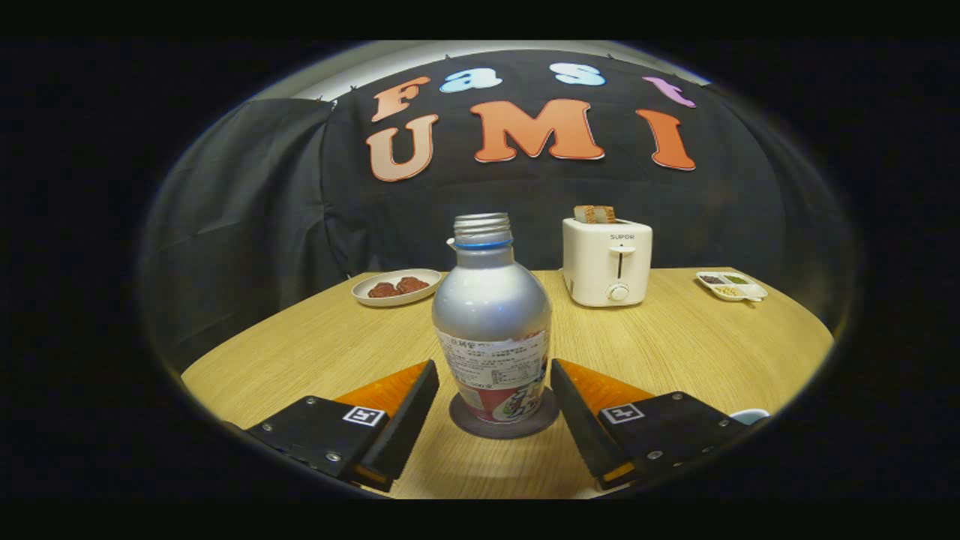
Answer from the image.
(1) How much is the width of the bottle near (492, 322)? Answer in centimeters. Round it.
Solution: I'd put it at 6 centimeters.
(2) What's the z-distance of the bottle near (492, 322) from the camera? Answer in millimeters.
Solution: 118 millimeters from the camera.
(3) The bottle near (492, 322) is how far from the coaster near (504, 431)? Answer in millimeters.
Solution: Roughly 123 millimeters.
